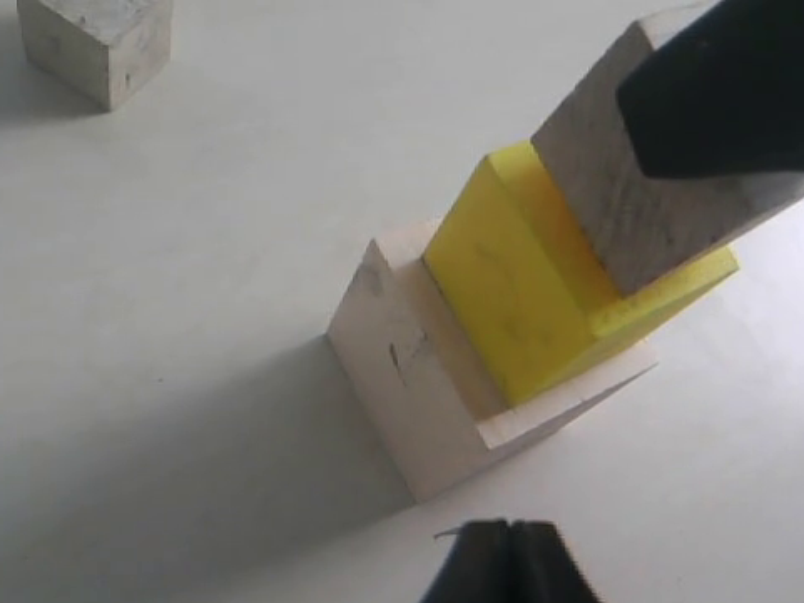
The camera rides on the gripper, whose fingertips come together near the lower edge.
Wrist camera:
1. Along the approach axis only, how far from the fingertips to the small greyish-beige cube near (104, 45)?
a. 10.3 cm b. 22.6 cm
b.
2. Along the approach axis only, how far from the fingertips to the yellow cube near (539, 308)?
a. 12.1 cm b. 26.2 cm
a.
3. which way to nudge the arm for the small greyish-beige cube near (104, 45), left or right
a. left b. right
a.
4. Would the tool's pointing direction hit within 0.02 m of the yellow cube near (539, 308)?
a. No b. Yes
b.
